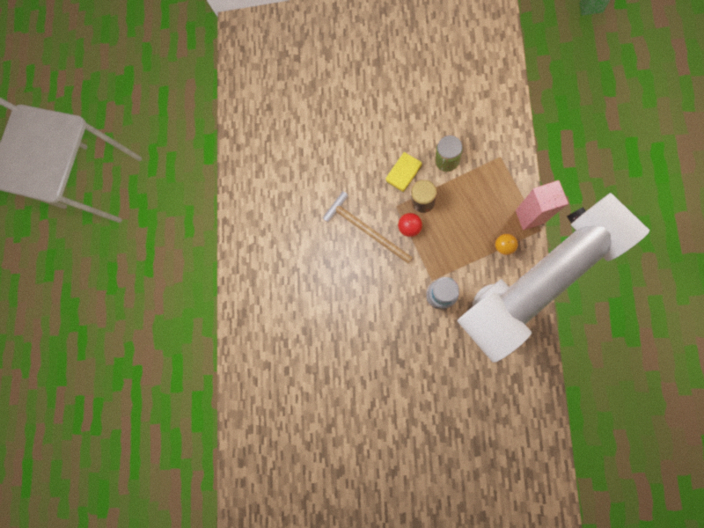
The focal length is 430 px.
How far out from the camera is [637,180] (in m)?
2.078

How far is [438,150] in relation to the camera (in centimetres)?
127.3

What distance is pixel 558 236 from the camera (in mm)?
2096

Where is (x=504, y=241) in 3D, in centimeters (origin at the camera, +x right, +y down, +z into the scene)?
(44.8, -6.6, 125.9)

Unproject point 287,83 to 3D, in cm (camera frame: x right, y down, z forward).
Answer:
(-22.8, -63.6, 151.1)

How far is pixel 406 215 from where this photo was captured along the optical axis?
131.3 cm

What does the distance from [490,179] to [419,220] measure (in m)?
0.270

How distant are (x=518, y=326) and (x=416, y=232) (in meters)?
0.529

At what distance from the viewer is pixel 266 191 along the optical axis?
4.798 feet

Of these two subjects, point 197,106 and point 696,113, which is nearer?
point 696,113

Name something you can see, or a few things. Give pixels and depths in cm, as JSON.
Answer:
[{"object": "box", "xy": [541, 205], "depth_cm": 110.8}, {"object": "hammer", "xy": [363, 227], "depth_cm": 136.5}, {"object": "can", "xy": [444, 290], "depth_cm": 109.9}, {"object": "sponge", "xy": [403, 172], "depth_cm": 136.7}]

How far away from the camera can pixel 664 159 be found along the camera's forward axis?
2.073m

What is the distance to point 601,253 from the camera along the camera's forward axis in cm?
89.4

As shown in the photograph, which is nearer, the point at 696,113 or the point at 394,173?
the point at 394,173

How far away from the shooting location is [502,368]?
1264mm

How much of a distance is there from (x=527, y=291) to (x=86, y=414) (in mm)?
2441

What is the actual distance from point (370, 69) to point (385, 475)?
1309mm

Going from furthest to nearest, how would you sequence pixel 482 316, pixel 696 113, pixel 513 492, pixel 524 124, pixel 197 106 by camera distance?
pixel 197 106
pixel 696 113
pixel 524 124
pixel 513 492
pixel 482 316
